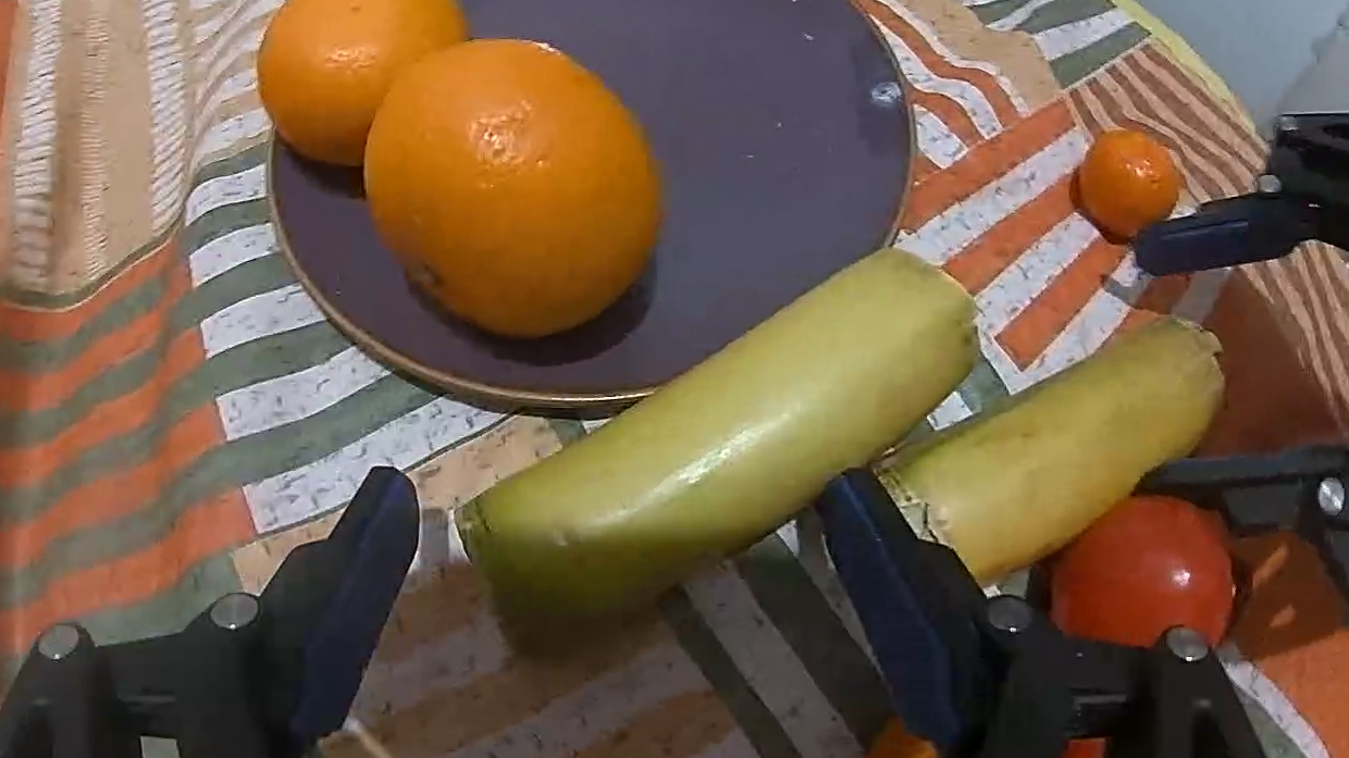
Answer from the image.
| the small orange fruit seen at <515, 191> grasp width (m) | 0.06 |
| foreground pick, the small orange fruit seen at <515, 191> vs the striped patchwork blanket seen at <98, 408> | small orange fruit |
